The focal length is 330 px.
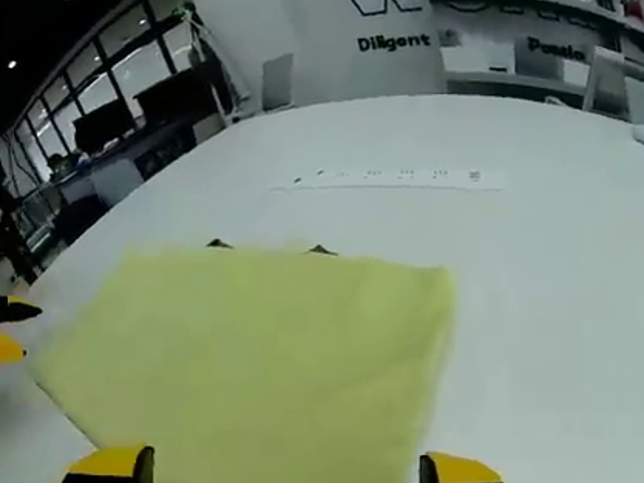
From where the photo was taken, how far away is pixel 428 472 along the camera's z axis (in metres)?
0.079

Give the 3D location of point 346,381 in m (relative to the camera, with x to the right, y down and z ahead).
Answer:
(0.015, 0.078, 0.172)

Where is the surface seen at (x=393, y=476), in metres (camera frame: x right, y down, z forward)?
(0.038, 0.107, 0.122)

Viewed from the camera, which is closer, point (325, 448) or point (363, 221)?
point (325, 448)

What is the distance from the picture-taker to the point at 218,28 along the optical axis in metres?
1.984

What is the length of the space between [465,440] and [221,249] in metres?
0.285

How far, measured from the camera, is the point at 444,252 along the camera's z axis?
25.4cm

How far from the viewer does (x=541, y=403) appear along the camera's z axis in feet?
0.437

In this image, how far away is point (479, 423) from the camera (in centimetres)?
13.6

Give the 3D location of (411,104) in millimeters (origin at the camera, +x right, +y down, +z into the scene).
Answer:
(220, -336, 718)

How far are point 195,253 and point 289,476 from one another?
0.263 meters

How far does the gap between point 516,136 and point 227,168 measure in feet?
1.692

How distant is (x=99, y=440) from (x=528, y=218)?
410mm

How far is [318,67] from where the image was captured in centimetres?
214.8

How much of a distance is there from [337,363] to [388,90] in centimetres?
227.1

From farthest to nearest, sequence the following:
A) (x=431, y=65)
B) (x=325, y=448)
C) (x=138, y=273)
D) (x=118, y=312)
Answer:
(x=431, y=65) > (x=138, y=273) > (x=118, y=312) > (x=325, y=448)

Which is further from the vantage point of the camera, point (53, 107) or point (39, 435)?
point (53, 107)

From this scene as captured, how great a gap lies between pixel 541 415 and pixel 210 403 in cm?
19.7

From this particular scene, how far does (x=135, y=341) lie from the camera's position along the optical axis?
0.788ft

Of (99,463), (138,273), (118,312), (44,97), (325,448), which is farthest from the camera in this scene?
(44,97)

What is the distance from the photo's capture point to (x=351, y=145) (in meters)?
0.522

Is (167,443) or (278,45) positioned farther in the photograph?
(278,45)

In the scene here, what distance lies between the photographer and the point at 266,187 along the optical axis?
0.452 meters
